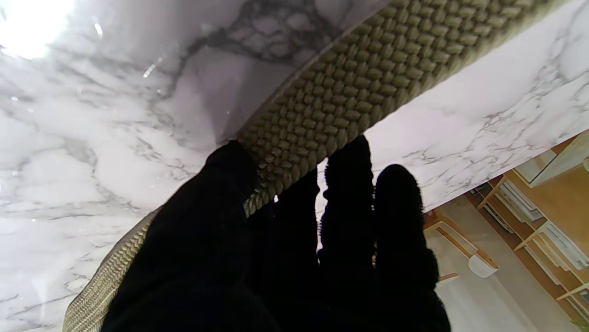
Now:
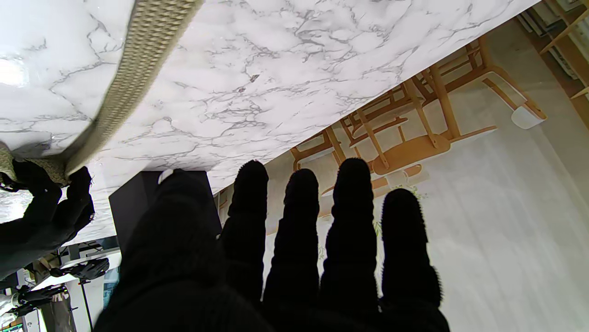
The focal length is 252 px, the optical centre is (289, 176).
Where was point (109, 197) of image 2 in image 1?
out of view
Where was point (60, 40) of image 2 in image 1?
[35, 290]
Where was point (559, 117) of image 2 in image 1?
[509, 268]
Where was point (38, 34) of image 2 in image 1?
[13, 292]
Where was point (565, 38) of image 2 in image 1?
[494, 197]
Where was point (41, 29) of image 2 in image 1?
[18, 289]
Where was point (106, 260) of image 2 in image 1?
out of view
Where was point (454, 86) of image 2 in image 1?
hidden
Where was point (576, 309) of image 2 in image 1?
out of view
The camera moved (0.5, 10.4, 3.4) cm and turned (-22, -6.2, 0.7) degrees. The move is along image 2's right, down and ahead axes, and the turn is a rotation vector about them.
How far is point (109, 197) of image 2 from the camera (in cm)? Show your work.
Match in image 1: out of view, so can't triangulate
Depth: about 51.7 cm
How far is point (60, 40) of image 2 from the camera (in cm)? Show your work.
Match in image 1: (35, 290)
Lens distortion: small
Without the rotation = (35, 290) rotated by (22, 6.2, -0.7) degrees = (103, 184)
Shift in y = 184 - 40 = 144 px
Pixels from centre = 184 - 176 = 8 px
Depth = (focal length * move down - pixels from centre * move ahead) / shift = (252 * 10.4 - 8 * 3.4) / 144 = (2620.8 - 27.2) / 144 = 2593.6 / 144 = 18.0 cm
